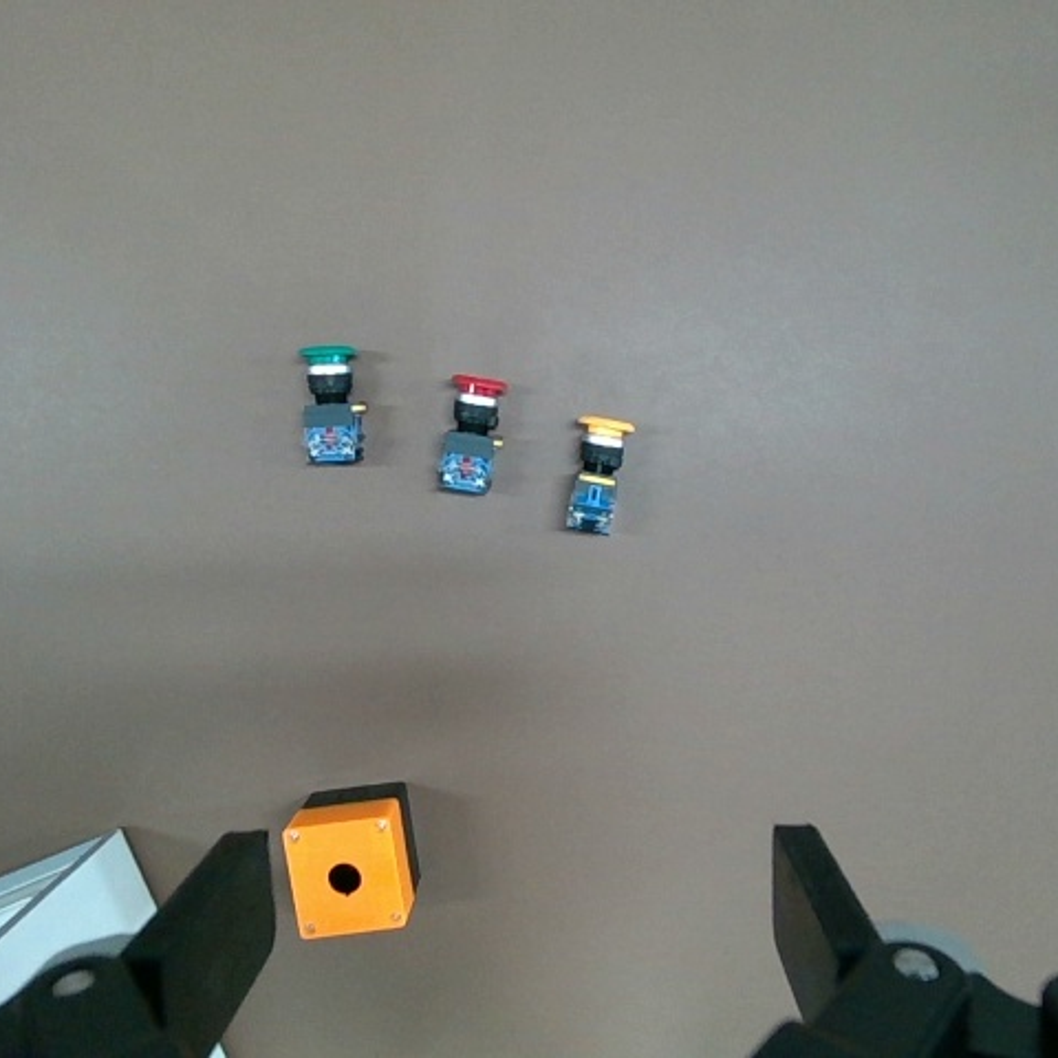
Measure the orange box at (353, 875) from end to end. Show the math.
Actual span ≈ 9.7 cm
Endpoints: (341, 789), (361, 931)
Apparent span = √((361 - 341)² + (931 - 789)²) = 143 px
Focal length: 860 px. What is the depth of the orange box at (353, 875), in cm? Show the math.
Distance = focal length × actual span / apparent span = 860 × 9.7 / 143 = 58.3 cm
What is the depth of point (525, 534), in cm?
61.1
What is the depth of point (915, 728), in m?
0.628
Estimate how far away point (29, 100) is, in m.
0.575
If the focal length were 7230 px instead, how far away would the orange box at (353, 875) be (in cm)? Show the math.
Distance = focal length × actual span / apparent span = 7230 × 9.7 / 143 = 490.4 cm
